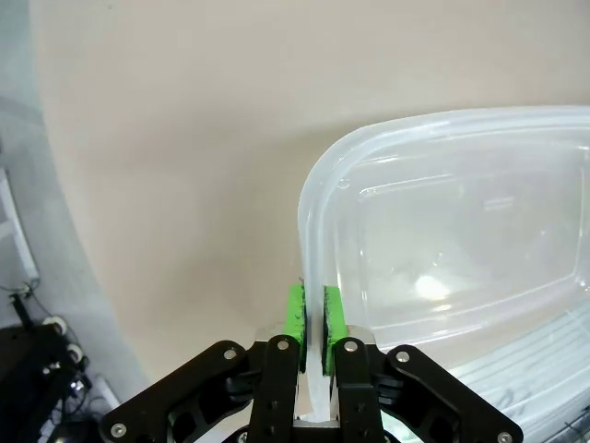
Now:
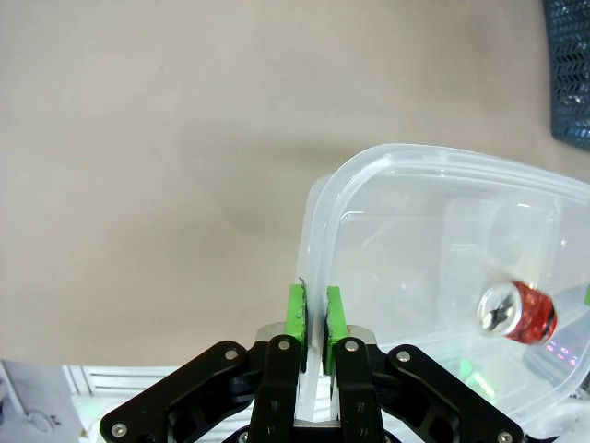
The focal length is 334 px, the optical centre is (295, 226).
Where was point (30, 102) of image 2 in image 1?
[246, 14]
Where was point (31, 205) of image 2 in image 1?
[282, 178]
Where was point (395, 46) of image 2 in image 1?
out of view
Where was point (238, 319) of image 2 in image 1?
[553, 272]
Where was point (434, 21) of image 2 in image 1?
out of view
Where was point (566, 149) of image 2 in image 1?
out of view
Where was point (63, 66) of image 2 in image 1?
out of view
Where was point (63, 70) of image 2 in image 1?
out of view
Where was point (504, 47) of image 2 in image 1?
out of view
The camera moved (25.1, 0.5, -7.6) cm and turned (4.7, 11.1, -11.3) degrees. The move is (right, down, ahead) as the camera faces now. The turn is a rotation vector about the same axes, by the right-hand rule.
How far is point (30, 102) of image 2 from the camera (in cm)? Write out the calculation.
In image 1: (246, 14)
Lens distortion: too large to triangulate
Depth ≈ 26.8 cm
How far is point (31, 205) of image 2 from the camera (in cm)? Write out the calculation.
In image 1: (282, 178)
Lens distortion: too large to triangulate
Depth ≈ 29.4 cm
